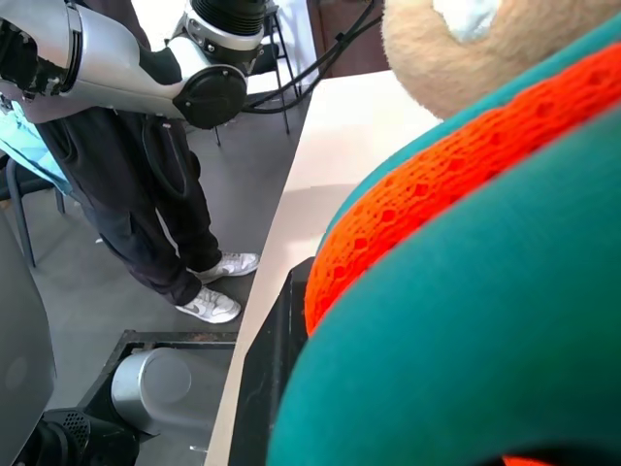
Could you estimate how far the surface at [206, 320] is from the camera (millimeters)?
1132
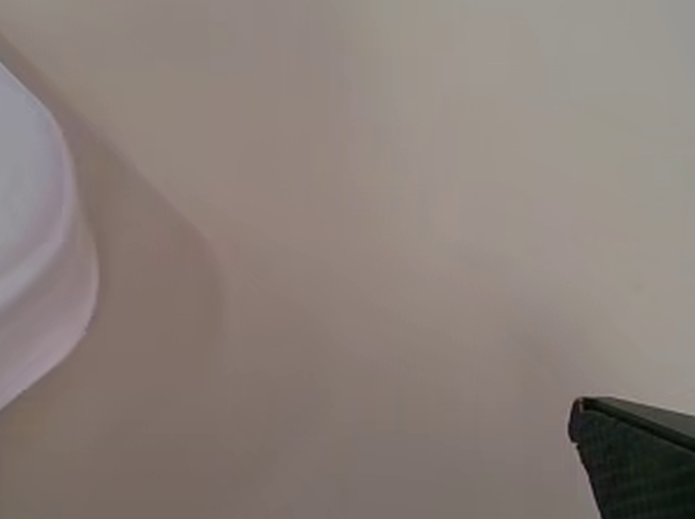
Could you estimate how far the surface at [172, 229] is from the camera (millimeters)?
126
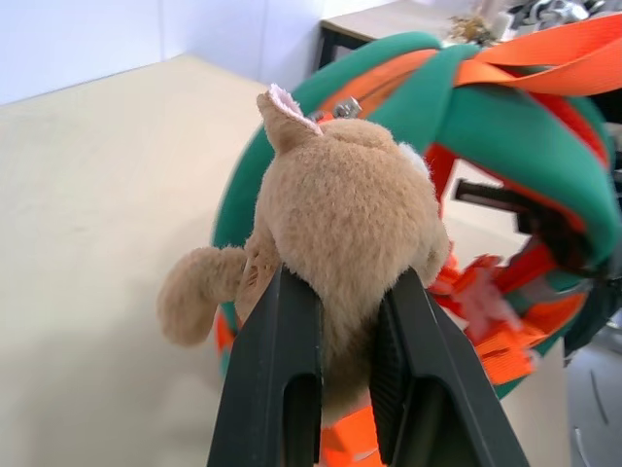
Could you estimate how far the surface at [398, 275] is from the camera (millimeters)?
73
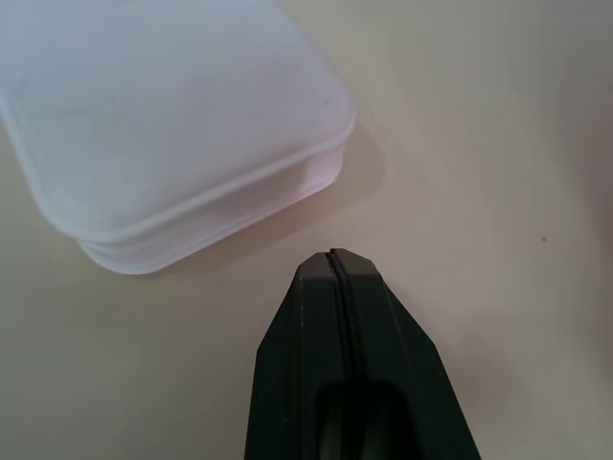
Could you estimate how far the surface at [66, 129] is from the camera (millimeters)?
94
